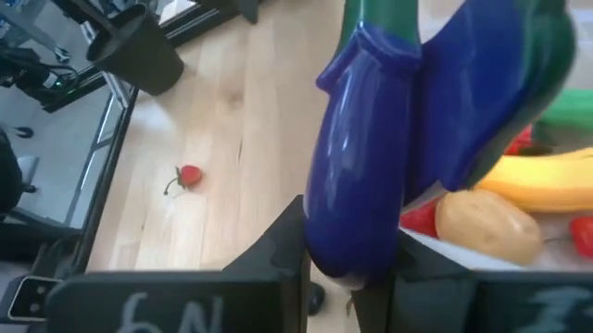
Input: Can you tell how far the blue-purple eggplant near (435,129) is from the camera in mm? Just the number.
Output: 61
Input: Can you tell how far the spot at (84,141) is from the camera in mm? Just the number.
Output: 2401
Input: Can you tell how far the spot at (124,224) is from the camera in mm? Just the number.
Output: 383
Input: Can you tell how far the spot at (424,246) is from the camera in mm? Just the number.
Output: 67
